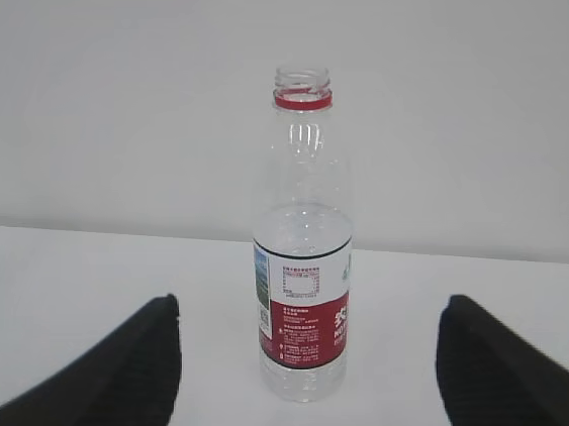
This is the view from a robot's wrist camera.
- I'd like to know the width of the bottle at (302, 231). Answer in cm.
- About 5.8 centimetres across.
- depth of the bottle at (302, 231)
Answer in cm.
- That's 28.2 centimetres.
